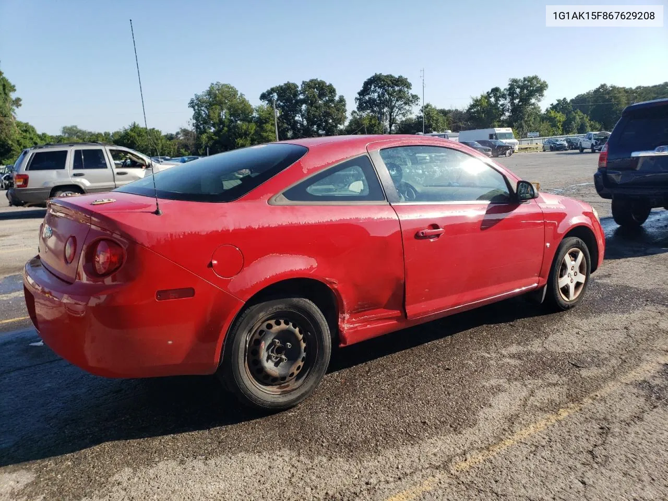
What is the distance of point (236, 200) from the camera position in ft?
9.50

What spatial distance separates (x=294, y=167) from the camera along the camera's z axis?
10.4 feet

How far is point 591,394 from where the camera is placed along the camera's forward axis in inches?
124

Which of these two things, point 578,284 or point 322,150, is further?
point 578,284

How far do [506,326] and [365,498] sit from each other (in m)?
2.54

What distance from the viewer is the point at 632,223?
8.80 m

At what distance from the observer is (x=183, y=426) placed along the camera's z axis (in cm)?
288

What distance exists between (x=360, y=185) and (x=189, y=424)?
1759 millimetres

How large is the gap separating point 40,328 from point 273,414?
4.49 ft

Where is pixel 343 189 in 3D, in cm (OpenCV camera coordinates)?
(6, -38, 330)

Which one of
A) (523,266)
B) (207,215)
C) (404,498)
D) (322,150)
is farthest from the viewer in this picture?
(523,266)

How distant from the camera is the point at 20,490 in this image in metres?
2.35

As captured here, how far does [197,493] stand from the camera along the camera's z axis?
2309mm

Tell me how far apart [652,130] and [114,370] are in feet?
26.0

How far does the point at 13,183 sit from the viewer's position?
12.8 meters

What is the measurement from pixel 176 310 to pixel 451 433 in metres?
1.56

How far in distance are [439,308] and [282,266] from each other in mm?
1334

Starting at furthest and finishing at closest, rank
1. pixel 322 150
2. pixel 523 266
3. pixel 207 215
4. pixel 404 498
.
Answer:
1. pixel 523 266
2. pixel 322 150
3. pixel 207 215
4. pixel 404 498

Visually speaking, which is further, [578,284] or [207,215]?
[578,284]

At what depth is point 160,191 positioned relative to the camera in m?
3.23

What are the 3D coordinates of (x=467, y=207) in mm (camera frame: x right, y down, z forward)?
(973, -309, 3807)

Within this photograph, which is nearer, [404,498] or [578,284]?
[404,498]

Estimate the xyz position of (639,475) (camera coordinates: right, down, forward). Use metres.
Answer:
(1.39, 1.02, 2.38)
